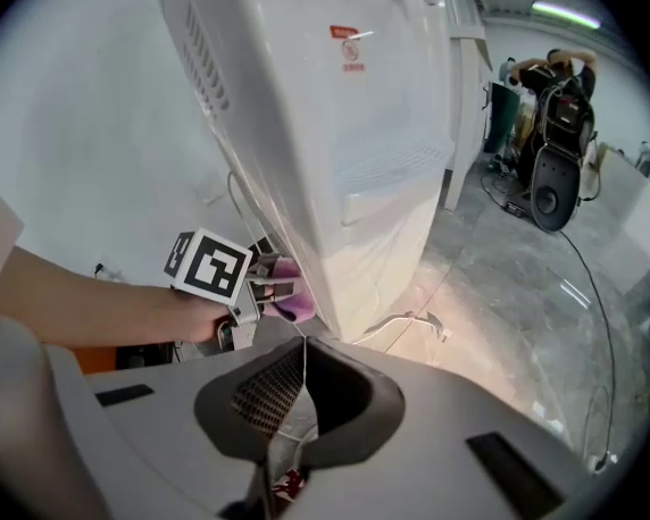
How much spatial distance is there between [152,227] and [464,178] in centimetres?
124.0

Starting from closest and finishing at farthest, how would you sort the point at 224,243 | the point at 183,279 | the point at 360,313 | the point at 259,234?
1. the point at 183,279
2. the point at 224,243
3. the point at 360,313
4. the point at 259,234

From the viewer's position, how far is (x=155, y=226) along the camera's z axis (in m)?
0.390

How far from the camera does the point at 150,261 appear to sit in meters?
0.423

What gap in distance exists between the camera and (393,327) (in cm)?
46.5

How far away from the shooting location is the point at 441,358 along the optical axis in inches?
15.34

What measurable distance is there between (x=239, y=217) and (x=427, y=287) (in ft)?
2.302

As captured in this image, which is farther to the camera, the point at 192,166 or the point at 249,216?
the point at 249,216

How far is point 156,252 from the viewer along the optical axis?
426 millimetres

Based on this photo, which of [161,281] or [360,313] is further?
[161,281]

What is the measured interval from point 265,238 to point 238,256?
0.559 meters

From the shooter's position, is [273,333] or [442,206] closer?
[273,333]

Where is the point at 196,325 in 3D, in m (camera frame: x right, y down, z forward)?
(-0.146, 0.077, 0.160)

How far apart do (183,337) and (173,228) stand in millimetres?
477

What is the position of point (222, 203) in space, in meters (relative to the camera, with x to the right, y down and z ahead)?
(-0.351, -0.192, 0.509)

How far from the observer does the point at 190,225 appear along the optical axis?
0.470 m

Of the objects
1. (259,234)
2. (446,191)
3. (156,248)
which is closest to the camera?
(156,248)

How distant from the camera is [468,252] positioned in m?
0.575

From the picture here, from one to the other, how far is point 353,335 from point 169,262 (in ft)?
1.384

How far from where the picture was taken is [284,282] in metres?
0.240

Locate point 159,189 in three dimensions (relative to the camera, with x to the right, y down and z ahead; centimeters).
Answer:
(-48.6, -20.7, 35.1)

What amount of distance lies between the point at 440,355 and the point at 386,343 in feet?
0.505

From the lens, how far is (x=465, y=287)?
49.6cm
